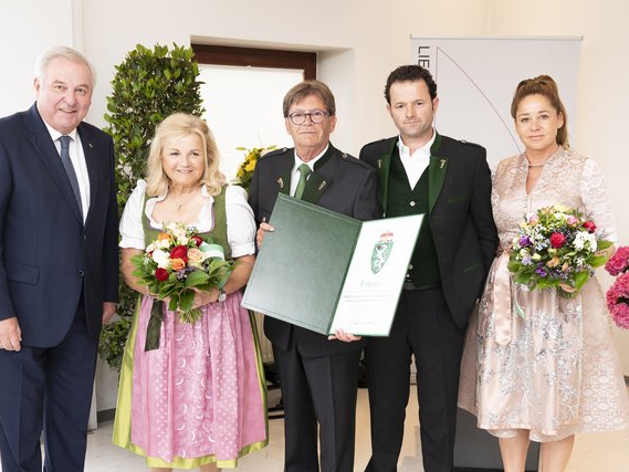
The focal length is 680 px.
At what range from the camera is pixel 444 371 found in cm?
286

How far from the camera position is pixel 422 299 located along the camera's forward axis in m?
2.81

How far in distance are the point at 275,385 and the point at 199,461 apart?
79.7 inches

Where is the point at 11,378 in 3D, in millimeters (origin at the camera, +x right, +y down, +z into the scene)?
(-1139, 536, 2559)

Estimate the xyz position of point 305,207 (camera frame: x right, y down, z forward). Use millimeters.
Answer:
(-32, -104, 2484)

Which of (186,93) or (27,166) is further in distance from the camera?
(186,93)

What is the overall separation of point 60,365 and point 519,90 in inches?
86.2

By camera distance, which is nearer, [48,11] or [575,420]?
[575,420]

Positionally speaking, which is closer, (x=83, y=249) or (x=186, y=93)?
(x=83, y=249)

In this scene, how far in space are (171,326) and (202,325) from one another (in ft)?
0.40

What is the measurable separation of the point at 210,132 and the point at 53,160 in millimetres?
630

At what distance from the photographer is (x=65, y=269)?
257cm

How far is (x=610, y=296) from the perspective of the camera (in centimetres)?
368

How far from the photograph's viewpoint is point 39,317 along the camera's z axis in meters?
2.53

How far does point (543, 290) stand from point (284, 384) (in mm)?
1115

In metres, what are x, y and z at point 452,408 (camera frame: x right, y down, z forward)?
(0.58, 0.73, 2.90)

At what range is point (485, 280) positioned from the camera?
2.91 m

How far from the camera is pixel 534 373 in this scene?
278 centimetres

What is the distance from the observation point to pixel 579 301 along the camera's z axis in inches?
109

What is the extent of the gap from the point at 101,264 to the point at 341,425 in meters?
1.15

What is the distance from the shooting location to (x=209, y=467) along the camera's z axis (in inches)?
113
